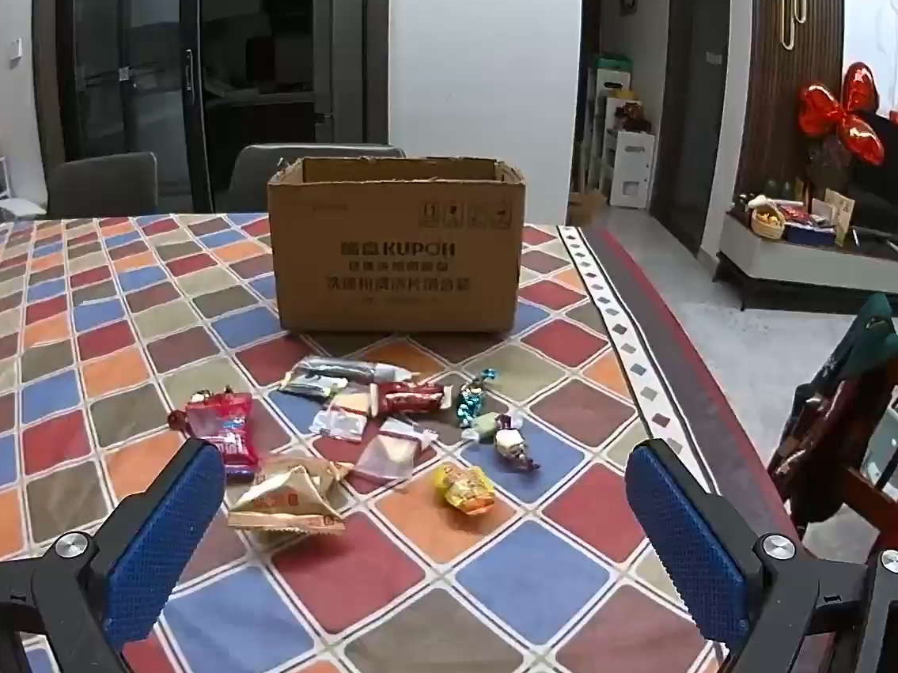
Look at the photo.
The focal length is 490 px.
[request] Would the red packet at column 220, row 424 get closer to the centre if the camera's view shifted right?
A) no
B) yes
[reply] A
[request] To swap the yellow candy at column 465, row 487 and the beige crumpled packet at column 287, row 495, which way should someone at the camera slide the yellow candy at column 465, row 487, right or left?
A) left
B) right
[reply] A
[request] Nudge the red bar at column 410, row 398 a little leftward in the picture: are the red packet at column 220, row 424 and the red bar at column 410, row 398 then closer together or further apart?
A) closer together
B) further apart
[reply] A
